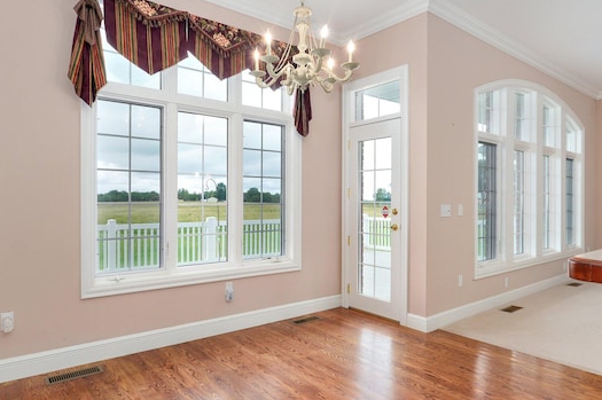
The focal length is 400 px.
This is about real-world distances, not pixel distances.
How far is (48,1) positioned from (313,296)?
353 cm

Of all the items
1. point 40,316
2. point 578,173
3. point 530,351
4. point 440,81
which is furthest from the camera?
point 578,173

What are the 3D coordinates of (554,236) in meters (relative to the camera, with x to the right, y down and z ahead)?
(3.81, 0.55, 6.10)

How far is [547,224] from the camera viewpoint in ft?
20.0

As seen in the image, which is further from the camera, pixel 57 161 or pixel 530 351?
pixel 530 351

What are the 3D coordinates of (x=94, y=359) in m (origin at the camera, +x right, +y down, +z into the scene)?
(-1.57, 1.21, 2.96)

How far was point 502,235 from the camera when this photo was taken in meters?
4.92

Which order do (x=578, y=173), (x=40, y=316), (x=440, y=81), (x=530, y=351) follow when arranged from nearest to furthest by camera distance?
(x=40, y=316) → (x=530, y=351) → (x=440, y=81) → (x=578, y=173)

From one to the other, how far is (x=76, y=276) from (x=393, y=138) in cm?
314

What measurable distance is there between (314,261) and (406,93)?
2.00 metres

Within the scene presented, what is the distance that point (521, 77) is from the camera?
5177 mm

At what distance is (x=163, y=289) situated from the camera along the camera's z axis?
131 inches

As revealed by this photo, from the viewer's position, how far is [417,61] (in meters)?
3.91

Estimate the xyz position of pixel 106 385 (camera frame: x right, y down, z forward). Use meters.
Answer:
(-1.31, 1.24, 2.61)

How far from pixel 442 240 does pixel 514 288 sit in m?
1.76

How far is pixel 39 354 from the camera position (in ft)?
8.98

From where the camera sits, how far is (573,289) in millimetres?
5649

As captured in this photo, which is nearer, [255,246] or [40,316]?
[40,316]

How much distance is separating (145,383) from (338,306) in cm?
244

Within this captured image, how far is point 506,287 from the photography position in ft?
16.0

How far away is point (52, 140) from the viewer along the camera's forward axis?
9.19ft

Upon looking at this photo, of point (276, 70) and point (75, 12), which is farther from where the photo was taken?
point (276, 70)

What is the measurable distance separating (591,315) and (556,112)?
3.15m
